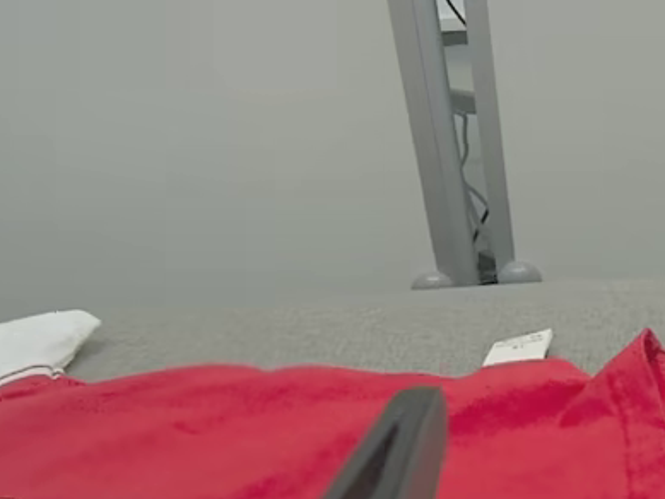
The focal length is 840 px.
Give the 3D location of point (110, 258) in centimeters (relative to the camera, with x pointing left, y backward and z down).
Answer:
(18.0, -81.3, 0.9)

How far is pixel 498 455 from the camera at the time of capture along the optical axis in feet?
0.953

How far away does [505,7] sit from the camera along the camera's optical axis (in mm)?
649

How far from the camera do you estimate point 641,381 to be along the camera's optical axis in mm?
290

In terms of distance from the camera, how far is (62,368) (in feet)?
1.387

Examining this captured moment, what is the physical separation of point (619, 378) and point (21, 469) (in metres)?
0.210

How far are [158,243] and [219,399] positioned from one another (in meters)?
0.464

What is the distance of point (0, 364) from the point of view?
1.406ft

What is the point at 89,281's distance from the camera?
32.54 inches

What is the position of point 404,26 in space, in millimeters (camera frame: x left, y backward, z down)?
(-55, -672, -171)

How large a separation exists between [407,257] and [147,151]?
0.731 ft

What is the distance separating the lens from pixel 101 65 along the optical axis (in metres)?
0.738

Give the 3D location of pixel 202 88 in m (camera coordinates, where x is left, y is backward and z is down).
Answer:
(0.095, -0.727, -0.125)

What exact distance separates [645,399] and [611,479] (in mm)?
37

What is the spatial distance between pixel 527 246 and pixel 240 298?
0.839 feet

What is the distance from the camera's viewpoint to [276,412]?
338mm

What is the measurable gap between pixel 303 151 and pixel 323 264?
0.104 m

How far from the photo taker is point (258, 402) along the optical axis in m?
0.344

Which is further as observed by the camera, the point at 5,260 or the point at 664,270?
the point at 5,260
